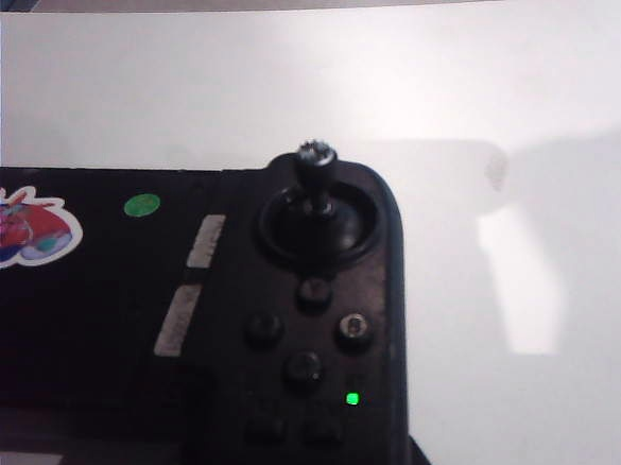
**What left-right and up-down translation of the end effector aligns it with the green light seen at <350, 399>, leaving depth alone (mm)? Roughly is fine.**
right 10, up 14

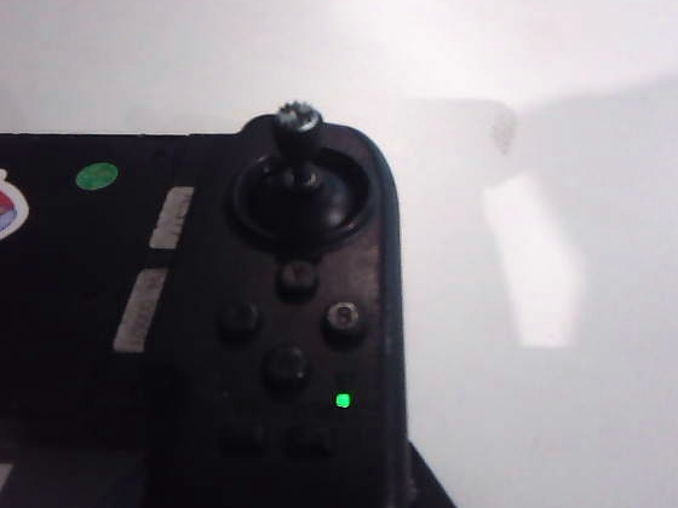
**What left-right and up-down translation of the end effector aligns it with the green light seen at <340, 400>, leaving depth alone (mm)? Roughly is fine.**
right 10, up 14

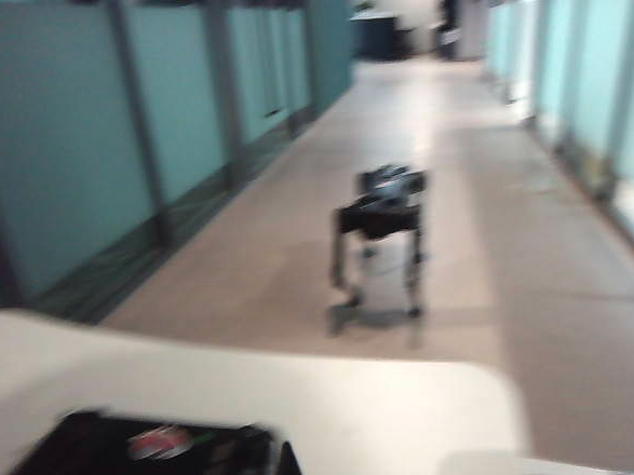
**What left-right and up-down translation of the end effector aligns it with the remote control seen at <132, 465>, leaving depth alone (mm)? Roughly is fine.**
left 158, down 292

